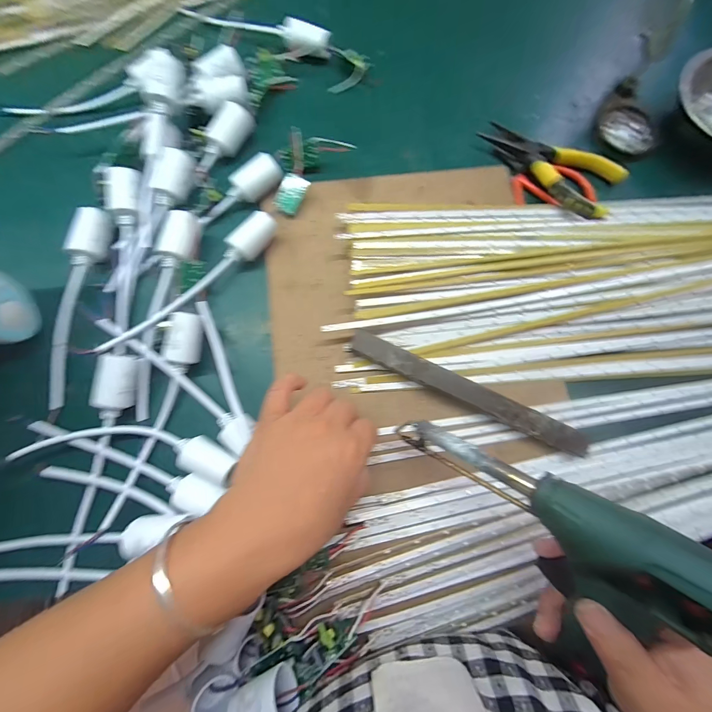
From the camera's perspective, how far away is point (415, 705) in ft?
0.536

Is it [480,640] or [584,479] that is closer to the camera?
[480,640]

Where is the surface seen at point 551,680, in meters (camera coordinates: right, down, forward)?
(0.112, 0.186, 0.182)

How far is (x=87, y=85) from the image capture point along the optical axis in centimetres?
34.8

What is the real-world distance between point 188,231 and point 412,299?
0.699 feet

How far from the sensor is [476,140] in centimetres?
34.8

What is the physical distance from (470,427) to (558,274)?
0.539ft

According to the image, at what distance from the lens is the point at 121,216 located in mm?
302

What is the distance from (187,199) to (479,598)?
440 millimetres

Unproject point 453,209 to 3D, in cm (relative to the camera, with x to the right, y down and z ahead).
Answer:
(10.0, -15.0, 32.5)

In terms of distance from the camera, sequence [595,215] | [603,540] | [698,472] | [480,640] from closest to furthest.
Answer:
[603,540] < [480,640] < [698,472] < [595,215]

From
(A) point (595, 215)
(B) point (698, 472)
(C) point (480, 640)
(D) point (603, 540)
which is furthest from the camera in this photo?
(A) point (595, 215)

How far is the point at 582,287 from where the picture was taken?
297 mm

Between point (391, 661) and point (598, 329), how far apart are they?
314mm

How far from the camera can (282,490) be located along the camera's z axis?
19.2 cm

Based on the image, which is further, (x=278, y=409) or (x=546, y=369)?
(x=546, y=369)

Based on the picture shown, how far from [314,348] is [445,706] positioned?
0.805 ft

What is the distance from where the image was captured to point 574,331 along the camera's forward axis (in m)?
0.301

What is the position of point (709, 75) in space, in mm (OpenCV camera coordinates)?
(386, -306, 347)

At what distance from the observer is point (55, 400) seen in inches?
10.98

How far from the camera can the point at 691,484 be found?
0.891ft

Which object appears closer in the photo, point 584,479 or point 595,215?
point 584,479

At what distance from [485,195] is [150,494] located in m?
0.422
